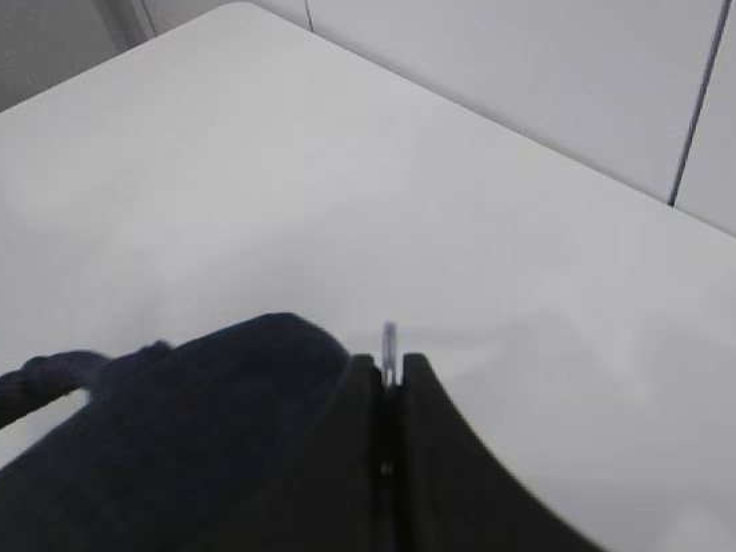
What's the depth to the spot at (700, 538)?
1. 1040 millimetres
2. 304 millimetres
3. 562 millimetres
4. 164 millimetres
Answer: 2
Of the spot at (307, 550) and the spot at (230, 186), which sits deeper in the scene?
1. the spot at (230, 186)
2. the spot at (307, 550)
Answer: 1
In three-dimensional space, how far apart are the spot at (366, 483) and the spot at (543, 550)?
1. 45 millimetres
2. 23 millimetres
Answer: 2
Does the spot at (543, 550) fall at a range of less than 51 millimetres from the camera?
1. Yes
2. No
Answer: 2
Could you tell me how far apart the spot at (700, 538) and the spot at (579, 366) really are?
1. 109 millimetres
2. 57 millimetres
Answer: 1
